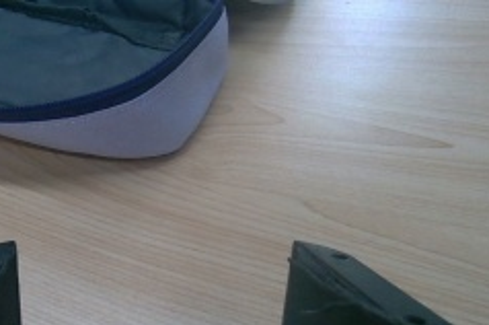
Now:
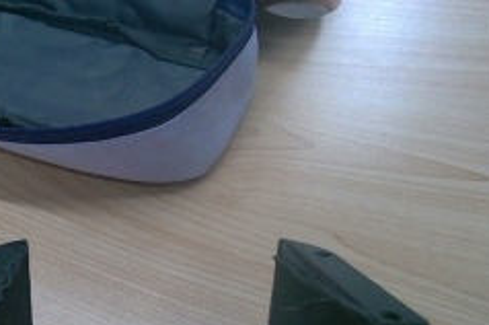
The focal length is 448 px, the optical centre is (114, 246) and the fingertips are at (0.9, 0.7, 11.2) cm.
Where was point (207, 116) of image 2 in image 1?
[180, 92]
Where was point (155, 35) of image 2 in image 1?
[131, 22]
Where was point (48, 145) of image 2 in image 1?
[26, 123]
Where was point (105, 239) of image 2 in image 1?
[85, 213]
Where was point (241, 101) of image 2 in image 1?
[213, 79]
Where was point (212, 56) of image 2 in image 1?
[187, 39]
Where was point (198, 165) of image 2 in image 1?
[173, 140]
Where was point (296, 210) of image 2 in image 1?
[268, 180]
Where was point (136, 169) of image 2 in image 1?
[113, 146]
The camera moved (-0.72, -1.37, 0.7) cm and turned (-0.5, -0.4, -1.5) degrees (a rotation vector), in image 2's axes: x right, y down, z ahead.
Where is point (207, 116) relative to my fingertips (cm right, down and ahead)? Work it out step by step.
In image 1: (180, 92)
Lens distortion: small
Without the rotation = (180, 92) rotated by (0.5, 0.4, 1.5) degrees = (187, 89)
Disparity in y = 89 - 116 = -27 px
Pixels from centre = 89 - 246 = -157 px
Depth = (focal length * move down - pixels from centre * move ahead) / disparity = (448 * (-1.37) - (-157) * 0.7) / (-27) = (-613.76 - (-109.9)) / (-27) = -503.86 / (-27) = 18.7 cm
Right of the camera = (x - centre x) * depth / focal length = (207 - 114) * 18.7 / 448 = 3.9 cm
Down from the camera = (y - centre y) * depth / focal length = (116 - 246) * 18.7 / 448 = -5.4 cm
From the fingertips = (right, down, depth) - fingertips = (3.9, -5.4, 18.7) - (0.9, 0.7, 11.2) = (3.0, -6.1, 7.5) cm
Between the fingers? no
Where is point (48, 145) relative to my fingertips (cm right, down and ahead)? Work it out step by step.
In image 1: (26, 123)
Lens distortion: small
Without the rotation = (26, 123) rotated by (0.5, 0.4, 1.5) degrees = (32, 117)
Disparity in y = 117 - 145 = -28 px
Pixels from centre = 117 - 246 = -129 px
Depth = (focal length * move down - pixels from centre * move ahead) / disparity = (448 * (-1.37) - (-129) * 0.7) / (-28) = (-613.76 - (-90.3)) / (-28) = -523.46 / (-28) = 18.7 cm
Right of the camera = (x - centre x) * depth / focal length = (48 - 114) * 18.7 / 448 = -2.8 cm
Down from the camera = (y - centre y) * depth / focal length = (145 - 246) * 18.7 / 448 = -4.2 cm
From the fingertips = (right, down, depth) - fingertips = (-2.8, -4.2, 18.7) - (0.9, 0.7, 11.2) = (-3.7, -4.9, 7.5) cm
Between the fingers? no
